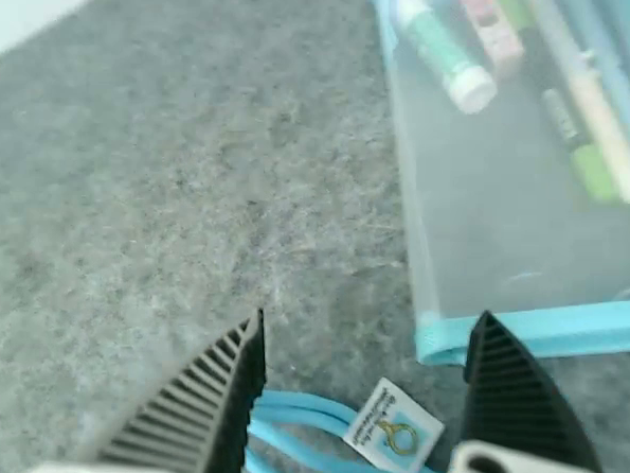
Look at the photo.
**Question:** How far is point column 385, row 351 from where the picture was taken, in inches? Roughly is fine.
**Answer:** I'd estimate 7 in.

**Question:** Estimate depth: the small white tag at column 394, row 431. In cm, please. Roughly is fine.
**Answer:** Depth: 17 cm.

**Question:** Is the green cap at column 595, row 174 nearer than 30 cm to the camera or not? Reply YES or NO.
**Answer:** YES

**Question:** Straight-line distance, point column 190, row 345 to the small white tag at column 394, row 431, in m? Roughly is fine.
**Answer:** It's about 0.09 m.

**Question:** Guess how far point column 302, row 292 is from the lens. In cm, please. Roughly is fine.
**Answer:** About 20 cm from the camera.

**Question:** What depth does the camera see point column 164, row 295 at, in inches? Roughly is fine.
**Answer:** 9 in, roughly.

